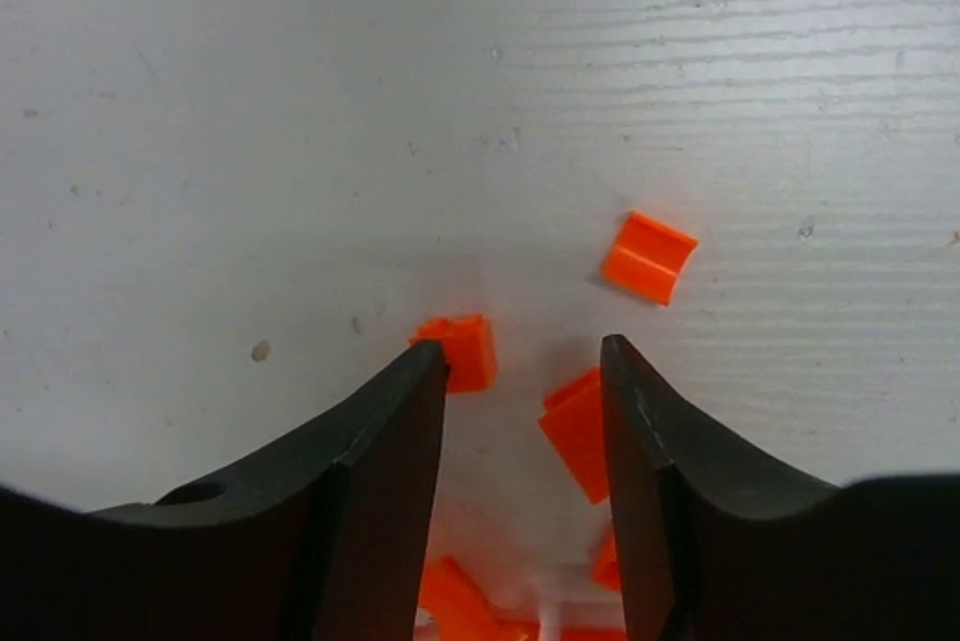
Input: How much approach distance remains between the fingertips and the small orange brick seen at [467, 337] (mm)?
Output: About 10 millimetres, forward only.
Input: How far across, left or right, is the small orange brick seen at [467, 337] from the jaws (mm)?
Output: 13 millimetres left.
